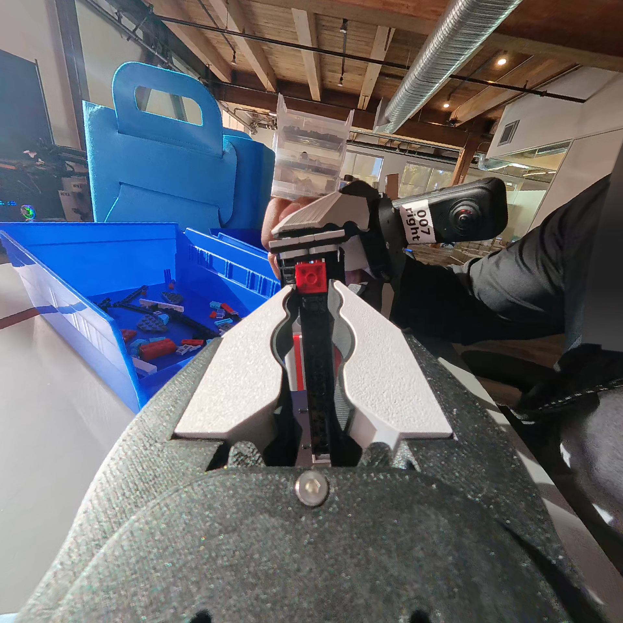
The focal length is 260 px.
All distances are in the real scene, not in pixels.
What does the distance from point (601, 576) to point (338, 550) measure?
0.273m

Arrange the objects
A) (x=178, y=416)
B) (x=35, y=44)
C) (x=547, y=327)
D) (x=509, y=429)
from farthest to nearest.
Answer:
(x=35, y=44), (x=547, y=327), (x=509, y=429), (x=178, y=416)

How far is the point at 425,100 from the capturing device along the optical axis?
384.6 centimetres

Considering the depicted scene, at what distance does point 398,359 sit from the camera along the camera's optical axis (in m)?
0.084

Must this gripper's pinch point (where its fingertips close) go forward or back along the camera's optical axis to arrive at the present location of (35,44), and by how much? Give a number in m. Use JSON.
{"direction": "forward", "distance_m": 2.924}

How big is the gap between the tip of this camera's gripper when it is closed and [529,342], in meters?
2.197

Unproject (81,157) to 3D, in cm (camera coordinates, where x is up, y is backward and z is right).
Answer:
(164.6, -278.9, -245.3)

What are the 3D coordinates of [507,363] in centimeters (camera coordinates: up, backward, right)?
(-9.5, -48.1, 36.2)

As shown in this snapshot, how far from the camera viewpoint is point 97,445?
19.3 centimetres

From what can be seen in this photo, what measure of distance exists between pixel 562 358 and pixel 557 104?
6.244 m

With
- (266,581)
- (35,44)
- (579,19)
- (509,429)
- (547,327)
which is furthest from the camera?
(35,44)

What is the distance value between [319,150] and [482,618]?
5.979 ft

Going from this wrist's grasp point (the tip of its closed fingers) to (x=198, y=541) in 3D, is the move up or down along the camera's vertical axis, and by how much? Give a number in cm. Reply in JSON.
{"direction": "down", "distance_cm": 5.5}

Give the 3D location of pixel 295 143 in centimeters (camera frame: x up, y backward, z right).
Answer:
(99.2, -154.7, -9.7)

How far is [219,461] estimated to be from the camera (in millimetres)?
62

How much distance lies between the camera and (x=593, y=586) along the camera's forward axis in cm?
17.1

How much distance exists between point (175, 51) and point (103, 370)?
7.248 m

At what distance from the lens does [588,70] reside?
3.718 metres

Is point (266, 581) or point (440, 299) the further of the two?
point (440, 299)

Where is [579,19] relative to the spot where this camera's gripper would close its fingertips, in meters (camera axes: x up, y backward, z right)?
(2.908, -2.464, 2.684)

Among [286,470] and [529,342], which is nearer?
[286,470]

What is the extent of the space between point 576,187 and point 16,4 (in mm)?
7273

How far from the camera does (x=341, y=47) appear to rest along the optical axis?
14.695 ft

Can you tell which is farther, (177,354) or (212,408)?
(177,354)

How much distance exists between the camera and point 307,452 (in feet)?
0.670

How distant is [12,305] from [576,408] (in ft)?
2.203

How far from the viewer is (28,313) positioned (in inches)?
12.56
